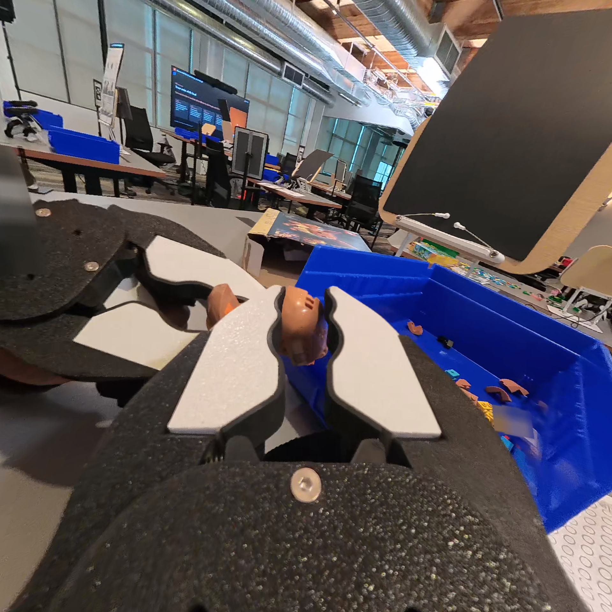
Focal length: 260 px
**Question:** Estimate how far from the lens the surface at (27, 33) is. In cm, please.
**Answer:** From where the picture was taken, the surface at (27, 33) is about 432.5 centimeters away.

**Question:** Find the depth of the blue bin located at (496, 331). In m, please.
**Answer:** In this image, the depth of the blue bin located at (496, 331) is roughly 0.354 meters.

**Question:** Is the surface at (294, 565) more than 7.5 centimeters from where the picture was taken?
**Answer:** no

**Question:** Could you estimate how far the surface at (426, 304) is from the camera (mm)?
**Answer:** The z-distance from the camera to the surface at (426, 304) is 418 millimeters.

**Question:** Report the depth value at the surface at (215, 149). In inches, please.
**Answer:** Relative to the camera, the surface at (215, 149) sits at a depth of 88.8 inches.

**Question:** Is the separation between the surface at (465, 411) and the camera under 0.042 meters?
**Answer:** no

